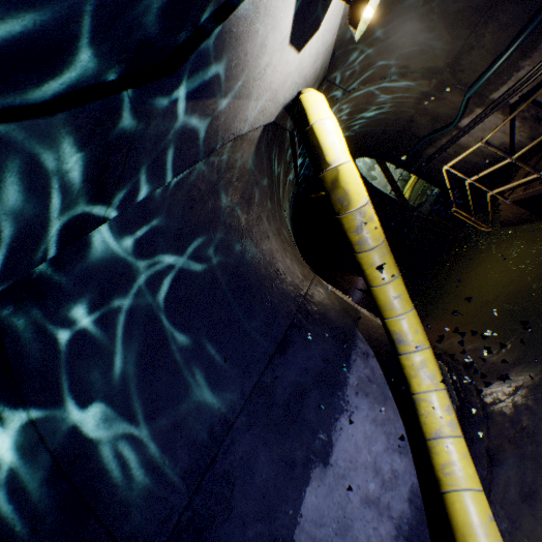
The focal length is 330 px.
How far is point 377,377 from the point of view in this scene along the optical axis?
430cm

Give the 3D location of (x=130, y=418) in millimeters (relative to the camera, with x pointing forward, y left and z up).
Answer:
(2672, 1145, -1201)

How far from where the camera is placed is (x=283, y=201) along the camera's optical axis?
21.8ft

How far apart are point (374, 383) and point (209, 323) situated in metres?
2.27

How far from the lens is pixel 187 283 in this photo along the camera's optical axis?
3292mm

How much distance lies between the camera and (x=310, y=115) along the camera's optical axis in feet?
12.0

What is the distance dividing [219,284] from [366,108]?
6176 millimetres

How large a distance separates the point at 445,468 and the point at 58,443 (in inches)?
136

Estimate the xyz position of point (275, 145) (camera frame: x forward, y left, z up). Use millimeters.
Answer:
(4942, -64, 1879)

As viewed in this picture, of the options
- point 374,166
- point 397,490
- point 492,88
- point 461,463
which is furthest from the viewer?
point 374,166

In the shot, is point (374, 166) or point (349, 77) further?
point (374, 166)

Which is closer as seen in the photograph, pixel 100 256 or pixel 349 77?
pixel 100 256

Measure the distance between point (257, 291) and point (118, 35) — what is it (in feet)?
9.57

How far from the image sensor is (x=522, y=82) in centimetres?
540

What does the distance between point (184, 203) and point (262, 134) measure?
170 cm

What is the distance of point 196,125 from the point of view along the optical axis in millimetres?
2500

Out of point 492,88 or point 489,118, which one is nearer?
point 492,88

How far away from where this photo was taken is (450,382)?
500 cm

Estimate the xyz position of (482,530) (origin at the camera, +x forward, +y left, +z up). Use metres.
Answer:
(2.96, -1.85, -2.27)

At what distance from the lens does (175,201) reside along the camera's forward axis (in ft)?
9.74

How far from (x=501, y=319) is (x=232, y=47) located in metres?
5.97

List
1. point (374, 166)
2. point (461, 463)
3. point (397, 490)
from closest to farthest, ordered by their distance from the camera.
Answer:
point (461, 463) < point (397, 490) < point (374, 166)

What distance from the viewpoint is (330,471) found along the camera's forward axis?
3.43m
